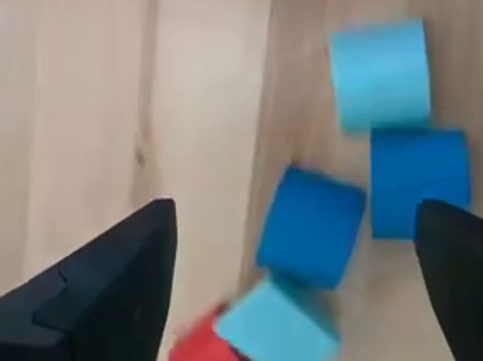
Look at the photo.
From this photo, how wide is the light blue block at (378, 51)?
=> Close to 2.9 cm.
